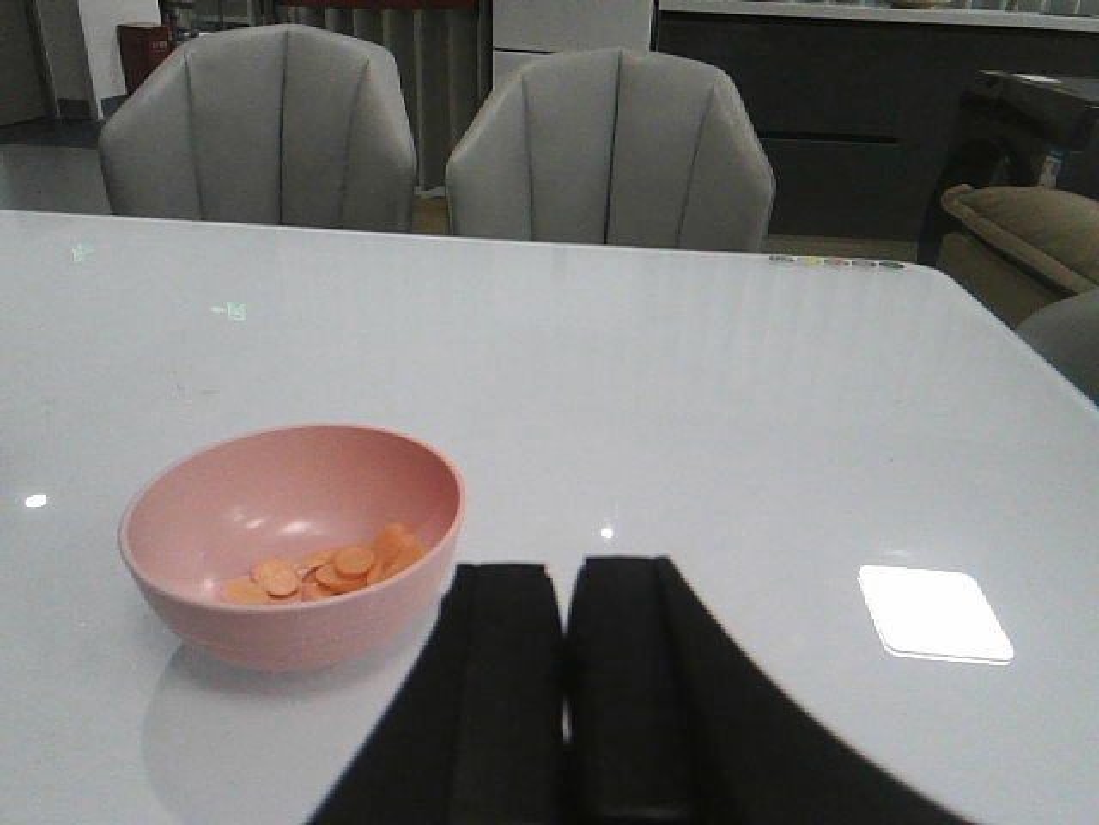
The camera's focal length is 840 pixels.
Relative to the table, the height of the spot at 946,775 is 0.0 cm.
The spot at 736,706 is 19.9 cm above the table.
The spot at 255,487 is 3.6 cm above the table.
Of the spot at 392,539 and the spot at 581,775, the spot at 392,539 is lower.
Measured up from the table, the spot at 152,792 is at 0.0 cm.
